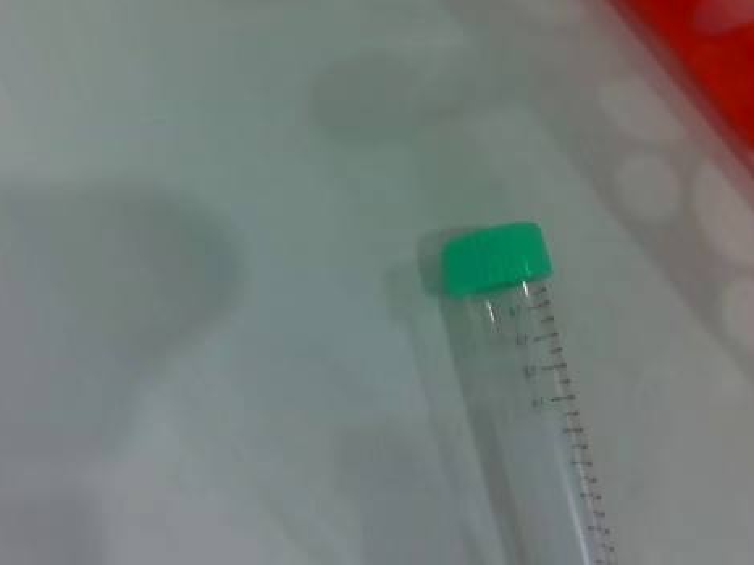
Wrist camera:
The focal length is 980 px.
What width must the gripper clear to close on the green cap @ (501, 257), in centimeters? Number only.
1.1
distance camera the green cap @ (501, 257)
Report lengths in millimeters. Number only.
182
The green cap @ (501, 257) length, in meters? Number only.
0.019
